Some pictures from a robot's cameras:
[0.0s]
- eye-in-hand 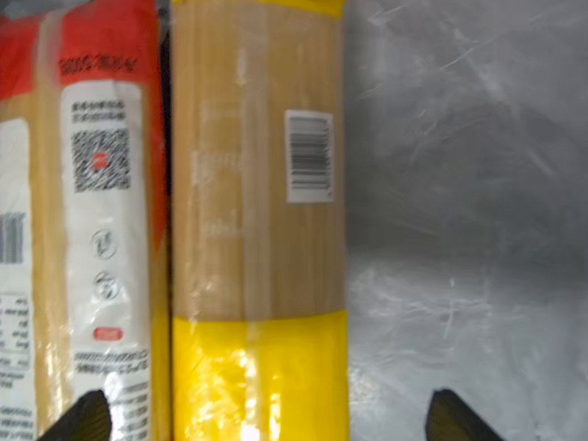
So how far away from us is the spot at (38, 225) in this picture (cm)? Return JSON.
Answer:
{"value_cm": 14.6}
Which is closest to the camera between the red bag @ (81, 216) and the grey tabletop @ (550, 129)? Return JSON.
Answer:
{"value": "red bag"}
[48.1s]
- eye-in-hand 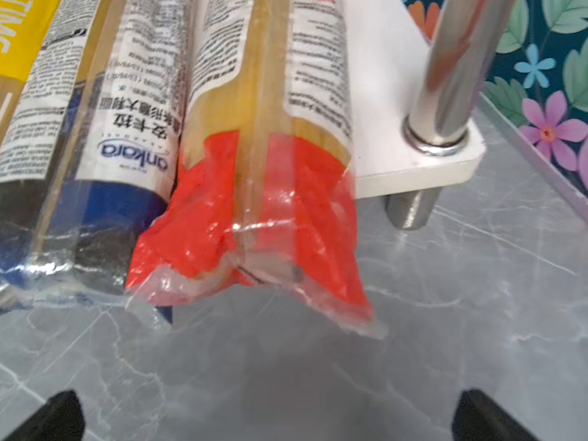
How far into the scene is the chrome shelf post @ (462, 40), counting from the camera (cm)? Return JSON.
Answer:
{"value_cm": 14.1}
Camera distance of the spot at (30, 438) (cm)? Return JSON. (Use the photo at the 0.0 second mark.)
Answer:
{"value_cm": 15.1}
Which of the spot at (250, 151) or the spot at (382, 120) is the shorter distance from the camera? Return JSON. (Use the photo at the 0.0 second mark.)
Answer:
{"value": "spot at (250, 151)"}
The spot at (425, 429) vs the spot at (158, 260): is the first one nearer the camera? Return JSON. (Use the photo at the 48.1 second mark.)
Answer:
{"value": false}
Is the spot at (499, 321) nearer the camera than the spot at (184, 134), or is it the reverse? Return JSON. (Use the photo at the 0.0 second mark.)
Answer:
{"value": "spot at (184, 134)"}
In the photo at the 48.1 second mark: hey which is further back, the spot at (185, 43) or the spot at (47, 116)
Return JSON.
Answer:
{"value": "spot at (185, 43)"}
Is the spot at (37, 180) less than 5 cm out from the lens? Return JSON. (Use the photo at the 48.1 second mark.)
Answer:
{"value": false}
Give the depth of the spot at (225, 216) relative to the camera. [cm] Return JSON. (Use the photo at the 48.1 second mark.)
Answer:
{"value_cm": 11.2}
